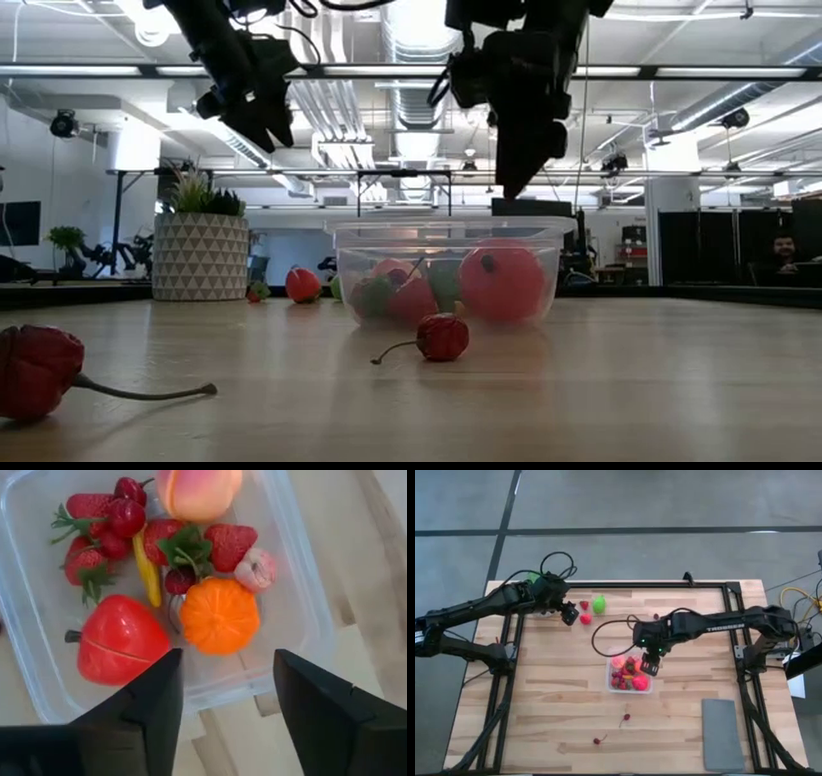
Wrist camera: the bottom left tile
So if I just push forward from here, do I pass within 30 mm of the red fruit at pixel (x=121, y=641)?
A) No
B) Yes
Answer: A)
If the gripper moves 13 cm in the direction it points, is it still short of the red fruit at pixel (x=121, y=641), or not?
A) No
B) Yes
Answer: A)
